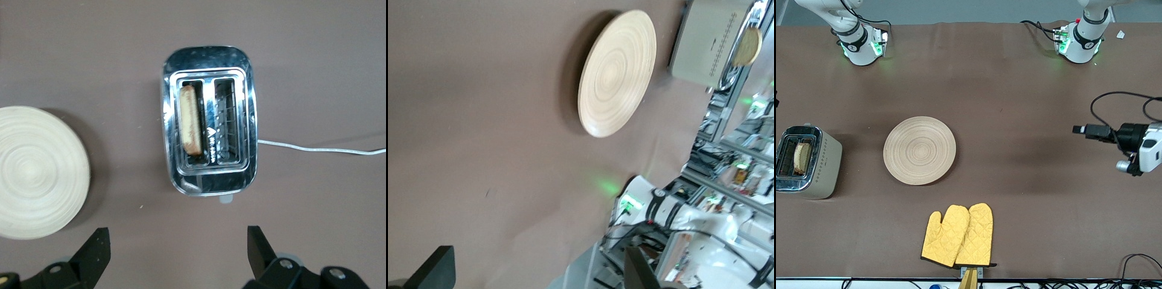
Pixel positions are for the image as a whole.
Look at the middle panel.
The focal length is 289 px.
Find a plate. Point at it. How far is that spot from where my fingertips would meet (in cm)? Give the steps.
Where the fingertips would meet: pixel (539, 263), depth ≈ 16.4 cm
Plate: pixel (616, 73), depth ≈ 71.8 cm
Forward = object depth − fingertip depth = 71.8 − 16.4 = 55.4 cm
Right of the fingertips ≈ 15.7 cm
Down from the fingertips ≈ -26.4 cm
Total distance = √(forward² + right² + down²) = √(55.4² + 15.7² + (-26.4)²) = 63.3 cm
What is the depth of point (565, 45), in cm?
56.5
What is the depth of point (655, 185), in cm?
141.3
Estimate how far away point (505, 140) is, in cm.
55.5
